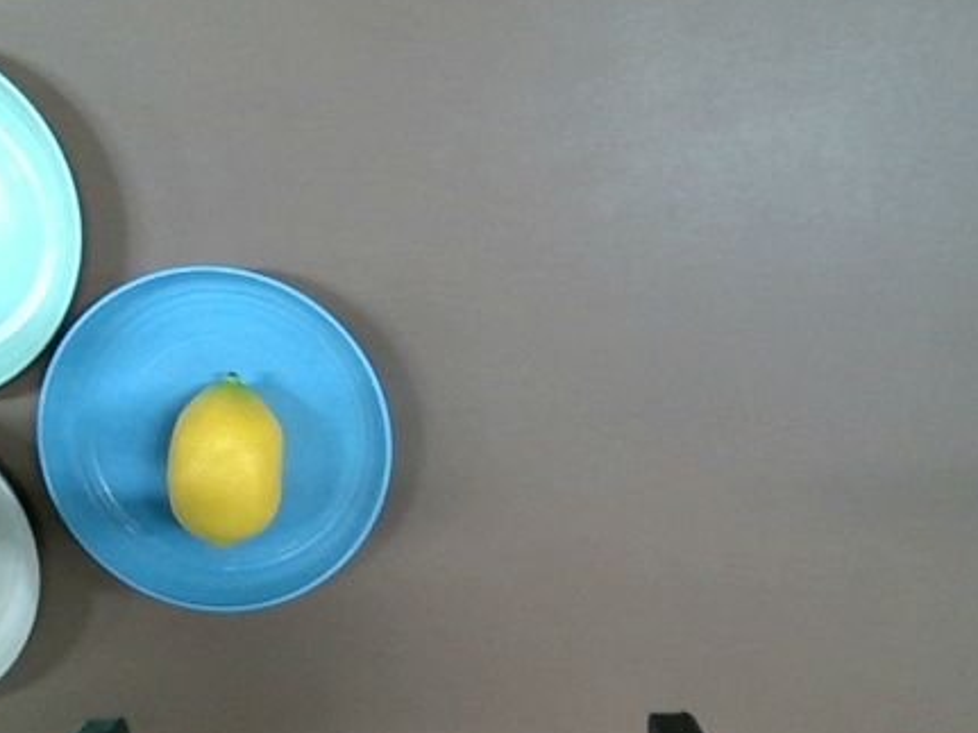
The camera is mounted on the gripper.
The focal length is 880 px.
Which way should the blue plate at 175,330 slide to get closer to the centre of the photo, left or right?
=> Right.
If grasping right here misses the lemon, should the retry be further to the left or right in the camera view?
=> Left.
